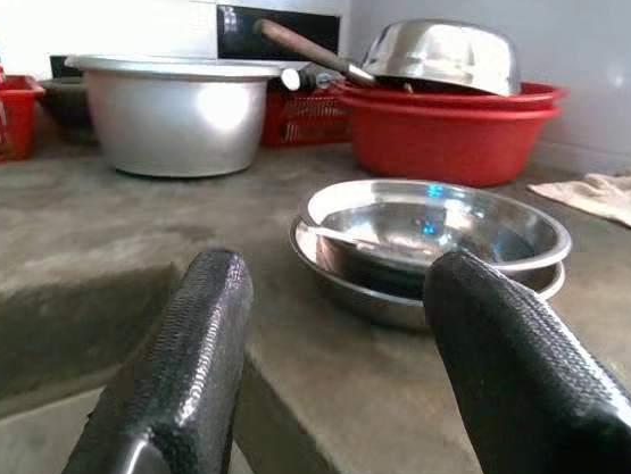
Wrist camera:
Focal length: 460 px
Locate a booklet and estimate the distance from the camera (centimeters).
Not in this picture
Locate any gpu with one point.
Gpu not visible
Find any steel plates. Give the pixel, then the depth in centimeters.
<434, 241>, 33 cm
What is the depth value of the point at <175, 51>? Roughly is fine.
About 81 cm
